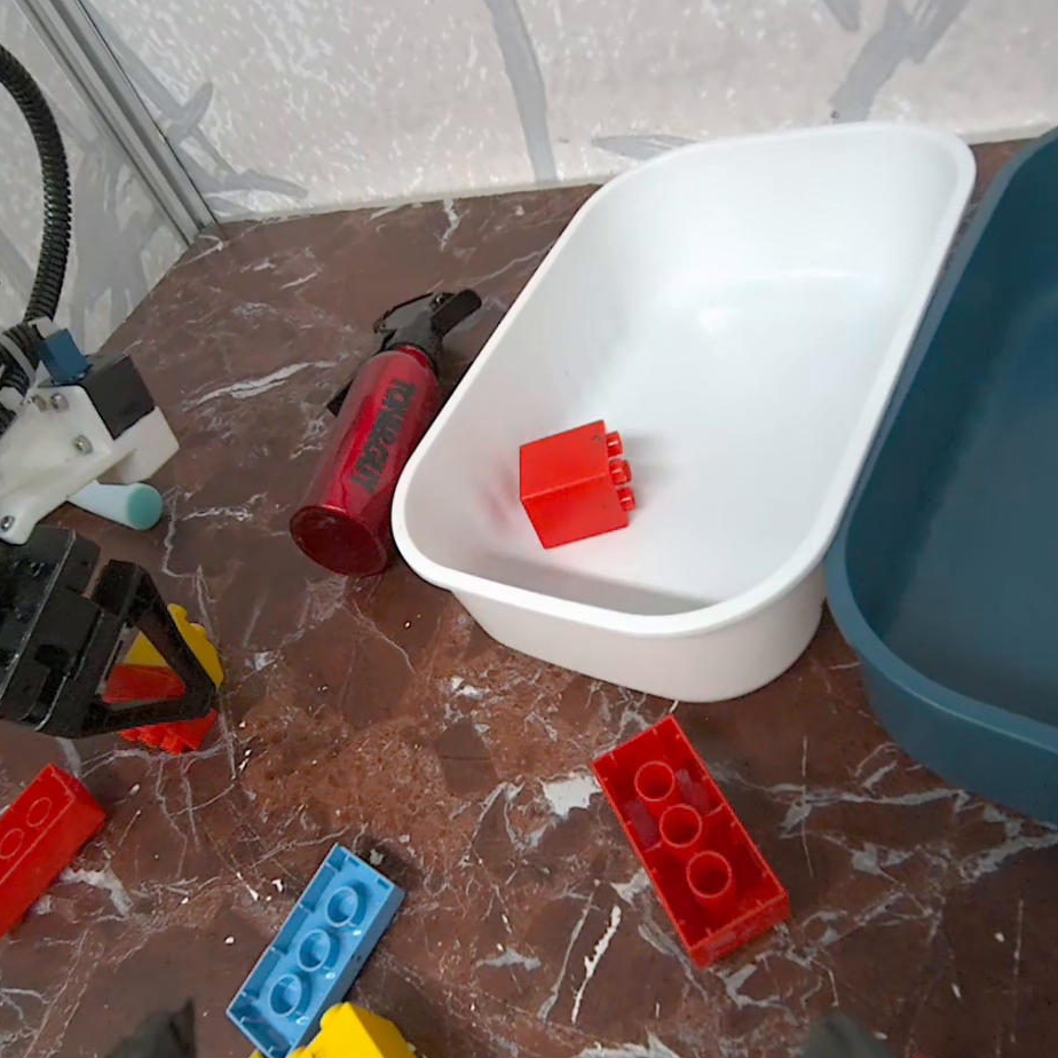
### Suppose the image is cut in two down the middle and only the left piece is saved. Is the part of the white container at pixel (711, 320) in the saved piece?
No

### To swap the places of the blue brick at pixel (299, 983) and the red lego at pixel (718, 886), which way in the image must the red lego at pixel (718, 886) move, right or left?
Left

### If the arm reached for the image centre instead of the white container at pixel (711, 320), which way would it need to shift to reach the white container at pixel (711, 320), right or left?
Right

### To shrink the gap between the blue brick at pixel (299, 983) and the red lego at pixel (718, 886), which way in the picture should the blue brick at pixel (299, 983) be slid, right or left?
Right

